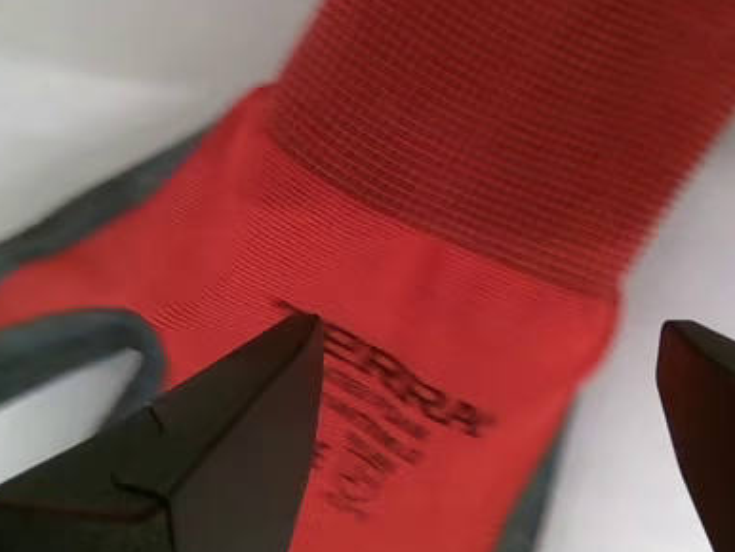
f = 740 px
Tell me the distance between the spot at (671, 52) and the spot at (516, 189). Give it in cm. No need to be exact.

3

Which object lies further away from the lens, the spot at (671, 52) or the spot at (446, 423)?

spot at (446, 423)

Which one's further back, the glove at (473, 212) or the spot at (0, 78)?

spot at (0, 78)

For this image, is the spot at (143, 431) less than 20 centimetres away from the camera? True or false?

True.

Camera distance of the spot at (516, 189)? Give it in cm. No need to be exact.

13

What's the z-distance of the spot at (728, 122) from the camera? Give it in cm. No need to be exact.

12

